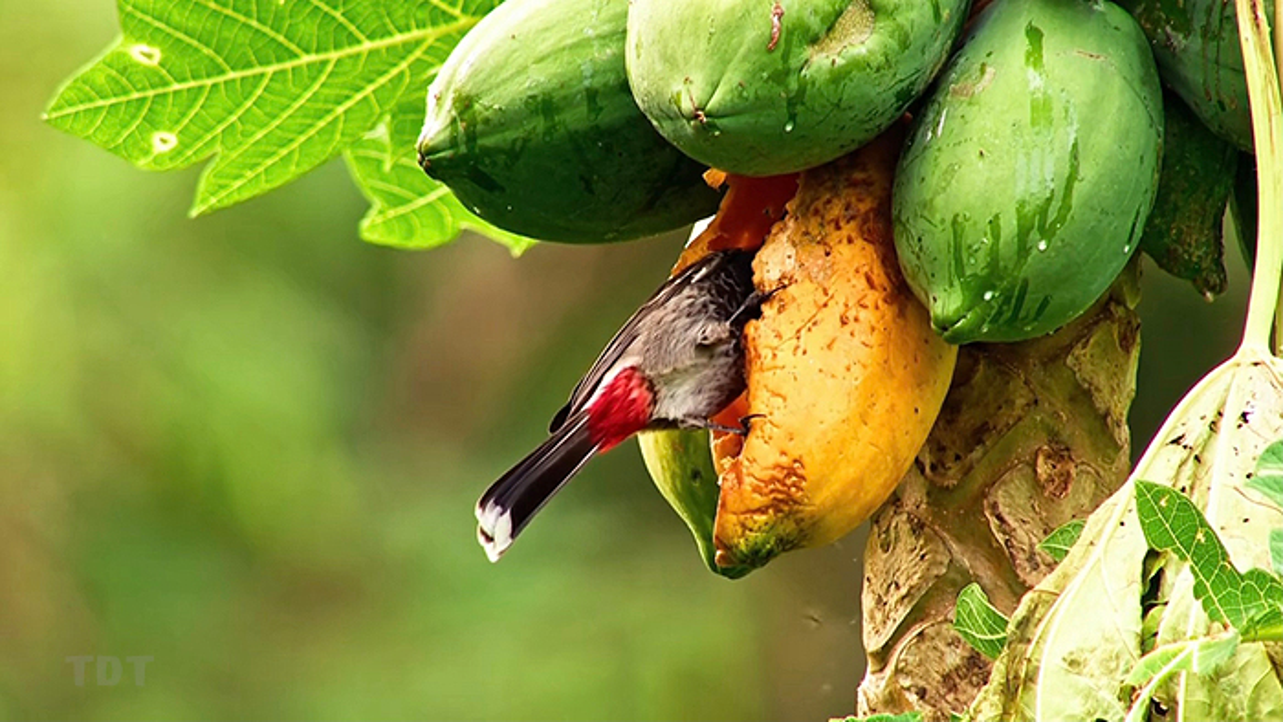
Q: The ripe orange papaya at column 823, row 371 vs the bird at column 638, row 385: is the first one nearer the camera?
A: yes
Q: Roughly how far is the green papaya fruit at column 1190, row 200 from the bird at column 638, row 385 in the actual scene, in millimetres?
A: Estimated: 280 mm.
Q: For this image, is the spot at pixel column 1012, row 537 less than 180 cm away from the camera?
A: yes
